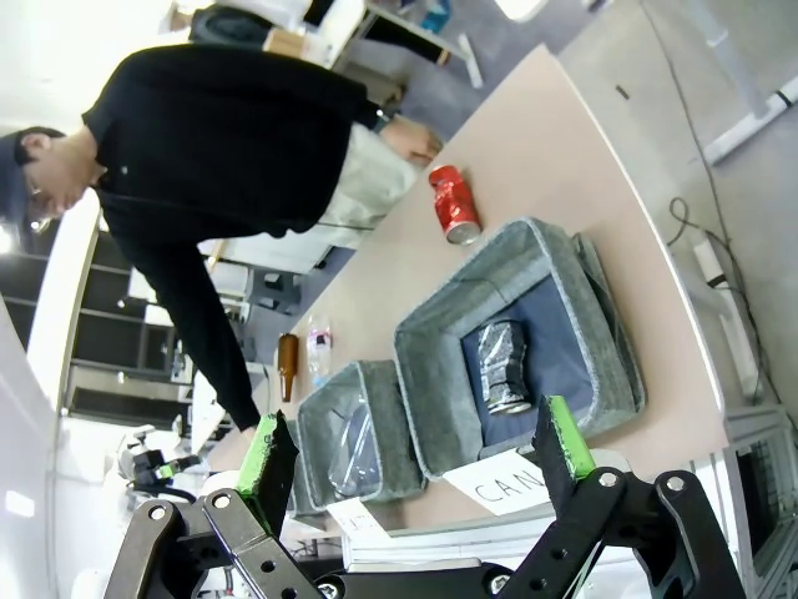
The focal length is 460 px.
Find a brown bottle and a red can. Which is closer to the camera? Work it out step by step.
Brown bottle: at (289, 342), depth ≈ 124.9 cm
Red can: at (455, 209), depth ≈ 64.7 cm
Comparison: 64.7 < 124.9
Closer: red can
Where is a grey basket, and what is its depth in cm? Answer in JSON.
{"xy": [372, 381], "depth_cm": 69.5}
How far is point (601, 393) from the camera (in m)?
0.352
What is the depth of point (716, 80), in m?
1.030
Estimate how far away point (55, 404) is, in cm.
439.0
